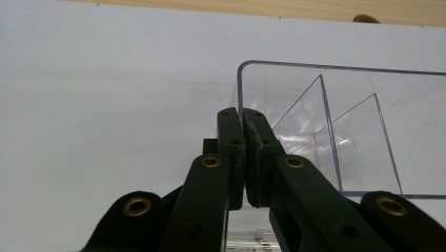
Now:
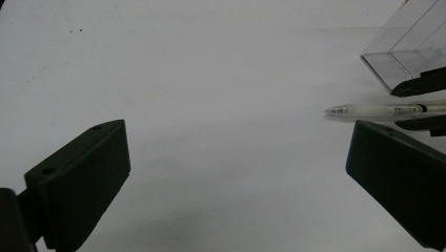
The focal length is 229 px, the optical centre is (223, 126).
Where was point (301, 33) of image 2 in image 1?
[187, 103]
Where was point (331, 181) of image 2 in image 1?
out of view
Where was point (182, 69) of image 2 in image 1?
out of view
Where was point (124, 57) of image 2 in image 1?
out of view
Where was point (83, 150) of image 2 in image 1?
on the gripper
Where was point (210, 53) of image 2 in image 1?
[47, 132]
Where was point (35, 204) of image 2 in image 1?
on the gripper
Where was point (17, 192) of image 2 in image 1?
out of view
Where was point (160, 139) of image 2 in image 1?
out of view
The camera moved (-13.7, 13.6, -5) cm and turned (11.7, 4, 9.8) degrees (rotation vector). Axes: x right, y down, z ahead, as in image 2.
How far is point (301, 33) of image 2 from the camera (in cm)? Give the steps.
Match in image 1: (187, 103)
Lens distortion: small
Without the rotation = (187, 103) rotated by (-11.7, -4, -9.8) degrees = (171, 158)
Disparity in x = 171 - 301 = -130 px
Pixels from centre = 171 - 223 = -52 px
Depth = (focal length × move right - pixels from centre × move ahead) / disparity = (229 × (-13.7) - (-52) × (-5)) / (-130) = (-3137.3 - 260) / (-130) = -3397.3 / (-130) = 26.1 cm
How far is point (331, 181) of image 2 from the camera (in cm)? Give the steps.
Match in image 1: out of view, so can't triangulate
Depth ≈ 16.2 cm
